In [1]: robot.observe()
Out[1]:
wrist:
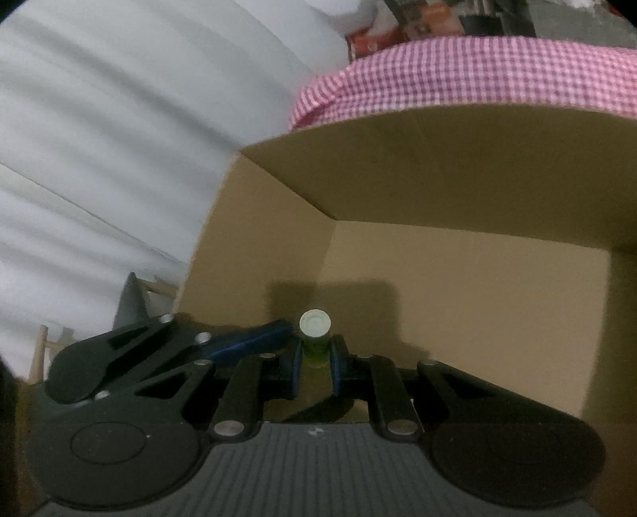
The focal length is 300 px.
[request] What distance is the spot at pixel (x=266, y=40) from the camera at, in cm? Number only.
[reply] 92.0
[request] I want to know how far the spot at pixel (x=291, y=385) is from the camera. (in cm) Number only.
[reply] 8.7
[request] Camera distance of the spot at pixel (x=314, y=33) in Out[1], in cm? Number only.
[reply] 89.7
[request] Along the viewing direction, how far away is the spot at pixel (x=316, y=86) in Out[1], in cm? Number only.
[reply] 25.7
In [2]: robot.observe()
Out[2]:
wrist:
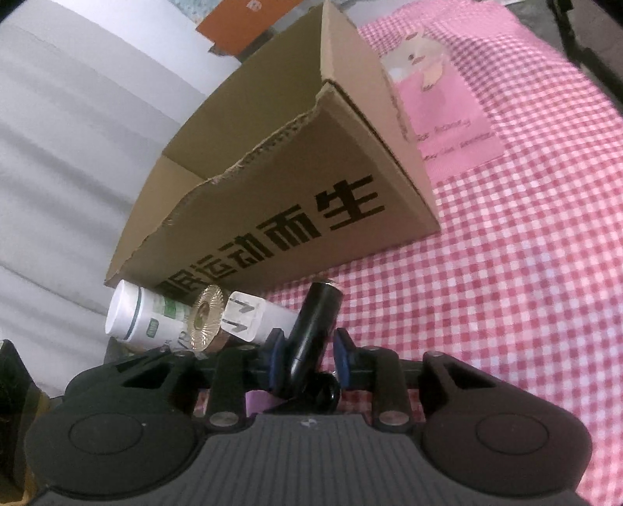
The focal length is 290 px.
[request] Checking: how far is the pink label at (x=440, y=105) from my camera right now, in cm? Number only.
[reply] 19.2
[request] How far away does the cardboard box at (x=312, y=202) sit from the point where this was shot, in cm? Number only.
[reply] 13.7
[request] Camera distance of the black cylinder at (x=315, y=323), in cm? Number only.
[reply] 14.9
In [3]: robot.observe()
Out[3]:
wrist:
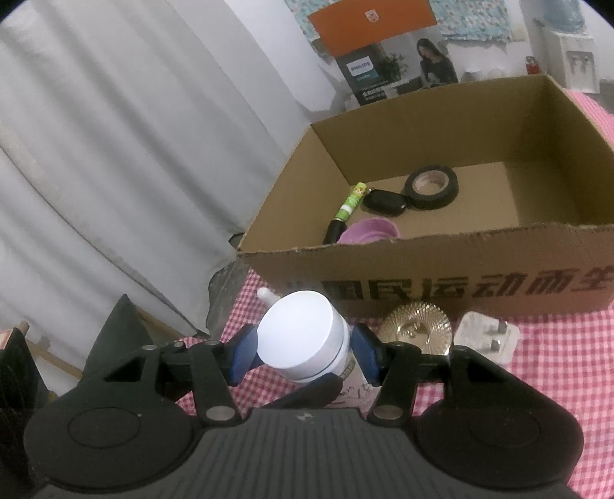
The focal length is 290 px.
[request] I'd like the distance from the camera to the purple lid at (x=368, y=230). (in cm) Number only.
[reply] 30.1
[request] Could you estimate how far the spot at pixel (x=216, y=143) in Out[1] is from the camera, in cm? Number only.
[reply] 100.1
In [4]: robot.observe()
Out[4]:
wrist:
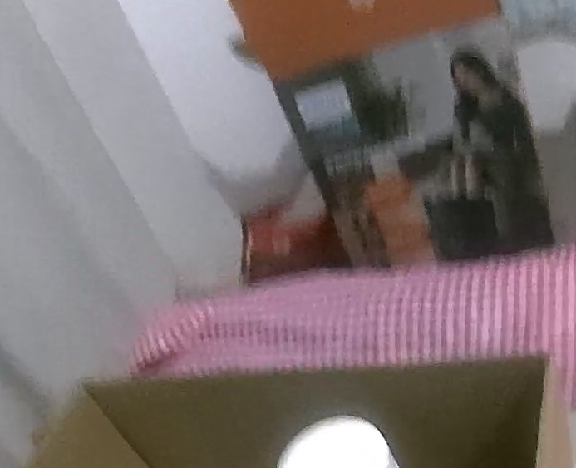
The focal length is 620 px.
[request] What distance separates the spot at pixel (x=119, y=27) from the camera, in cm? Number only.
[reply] 128.7
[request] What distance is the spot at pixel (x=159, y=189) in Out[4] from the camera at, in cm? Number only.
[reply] 151.8
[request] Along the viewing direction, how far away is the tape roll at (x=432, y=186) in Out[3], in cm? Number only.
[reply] 29.5
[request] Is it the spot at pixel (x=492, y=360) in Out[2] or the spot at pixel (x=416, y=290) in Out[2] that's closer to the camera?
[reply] spot at pixel (x=492, y=360) in Out[2]
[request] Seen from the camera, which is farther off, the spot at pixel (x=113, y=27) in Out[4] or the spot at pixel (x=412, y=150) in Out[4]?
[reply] spot at pixel (x=113, y=27) in Out[4]
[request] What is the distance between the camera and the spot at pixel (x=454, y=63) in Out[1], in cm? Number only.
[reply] 17.1
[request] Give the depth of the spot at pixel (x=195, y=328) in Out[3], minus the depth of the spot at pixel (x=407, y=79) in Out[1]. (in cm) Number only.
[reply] 88.7
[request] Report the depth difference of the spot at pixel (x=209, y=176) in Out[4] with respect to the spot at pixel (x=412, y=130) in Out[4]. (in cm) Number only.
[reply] 38.1
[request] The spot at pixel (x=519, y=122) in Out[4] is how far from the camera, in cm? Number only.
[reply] 100.9
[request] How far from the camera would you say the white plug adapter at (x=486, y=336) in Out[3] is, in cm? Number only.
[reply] 15.0
